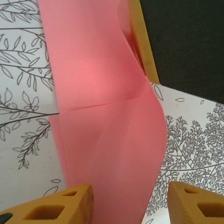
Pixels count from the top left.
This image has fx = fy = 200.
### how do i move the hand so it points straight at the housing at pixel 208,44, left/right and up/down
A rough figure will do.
right: 21 millimeters / up: 67 millimeters

